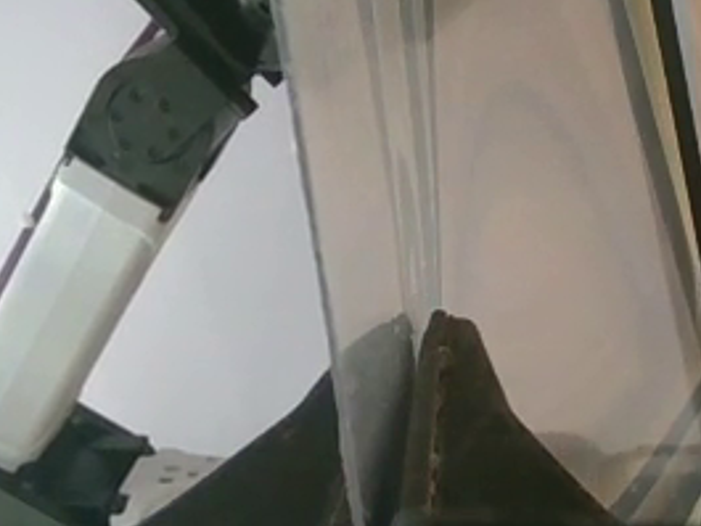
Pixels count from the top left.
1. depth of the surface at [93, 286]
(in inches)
about 22.0 inches
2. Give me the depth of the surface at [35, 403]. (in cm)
about 59.4 centimeters
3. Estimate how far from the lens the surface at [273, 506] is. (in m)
about 0.085 meters
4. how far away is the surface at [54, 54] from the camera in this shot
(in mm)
about 842 millimeters
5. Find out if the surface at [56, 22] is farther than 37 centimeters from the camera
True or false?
true
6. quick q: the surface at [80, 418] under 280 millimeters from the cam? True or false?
false
